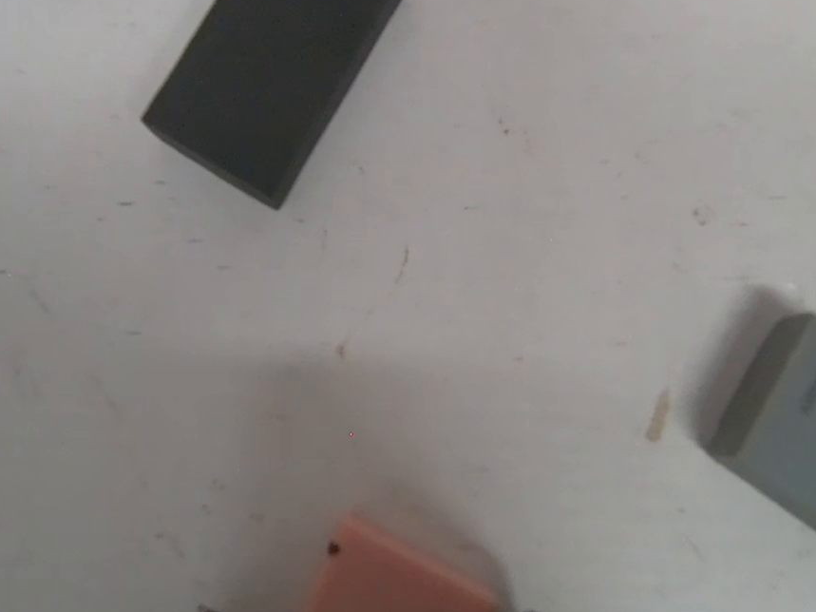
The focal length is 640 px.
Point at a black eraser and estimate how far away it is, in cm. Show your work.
Position in the image: (244, 105)
Opposite edges: (211, 8), (348, 88)
Span in pixels = √((348 − 211)² + (88 − 8)²) = 159 px
Real span ≈ 2.5 cm
Distance = focal length × real span ÷ span in pixels = 640 × 2.5 ÷ 159 = 10.1 cm
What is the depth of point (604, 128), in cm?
10.9
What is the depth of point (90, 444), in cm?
10.3
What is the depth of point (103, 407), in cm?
10.4
